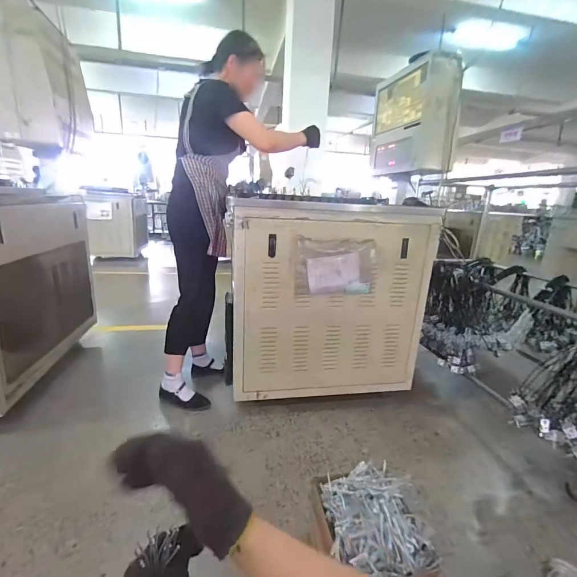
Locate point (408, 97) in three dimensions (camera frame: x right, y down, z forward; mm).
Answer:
(572, -909, 1522)

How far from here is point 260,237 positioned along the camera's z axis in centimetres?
117.7

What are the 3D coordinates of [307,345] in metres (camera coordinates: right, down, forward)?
(0.077, 0.236, 1.327)

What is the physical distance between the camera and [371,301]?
1271mm

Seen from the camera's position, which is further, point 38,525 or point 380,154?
point 380,154

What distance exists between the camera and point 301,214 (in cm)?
123.0

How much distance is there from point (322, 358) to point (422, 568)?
74.9 centimetres

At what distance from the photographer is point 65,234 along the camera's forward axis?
5.243ft

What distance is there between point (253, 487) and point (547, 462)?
108.3 cm

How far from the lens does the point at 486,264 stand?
1.929m

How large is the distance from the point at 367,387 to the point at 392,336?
0.839 feet

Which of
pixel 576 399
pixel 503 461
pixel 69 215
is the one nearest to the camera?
pixel 576 399

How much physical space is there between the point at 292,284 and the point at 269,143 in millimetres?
539

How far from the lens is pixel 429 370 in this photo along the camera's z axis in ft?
5.312

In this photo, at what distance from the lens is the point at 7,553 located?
831 millimetres

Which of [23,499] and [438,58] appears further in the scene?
[438,58]

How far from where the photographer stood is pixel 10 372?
4.077 ft

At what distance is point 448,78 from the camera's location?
136.9 centimetres

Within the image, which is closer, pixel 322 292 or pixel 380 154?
pixel 322 292

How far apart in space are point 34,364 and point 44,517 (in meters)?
0.694

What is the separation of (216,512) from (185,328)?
1.128m

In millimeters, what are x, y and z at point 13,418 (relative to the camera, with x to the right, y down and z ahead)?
(-1118, 530, 1301)

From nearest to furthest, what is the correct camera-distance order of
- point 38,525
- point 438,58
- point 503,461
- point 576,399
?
point 38,525, point 576,399, point 503,461, point 438,58
